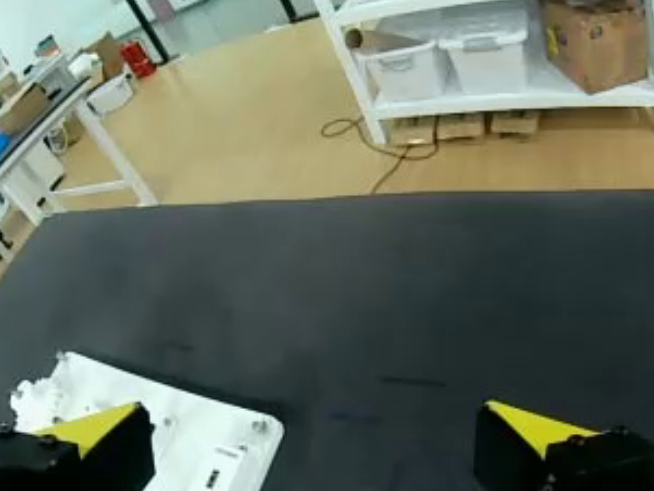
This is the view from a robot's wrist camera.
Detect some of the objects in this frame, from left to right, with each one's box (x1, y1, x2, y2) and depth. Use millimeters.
1. cardboard box: [87, 33, 126, 83], 3394 mm
2. white plastic bin: [354, 17, 450, 102], 1473 mm
3. white plastic bin: [437, 4, 528, 96], 1304 mm
4. cardboard box: [437, 113, 485, 141], 1562 mm
5. cardboard box: [489, 111, 539, 137], 1456 mm

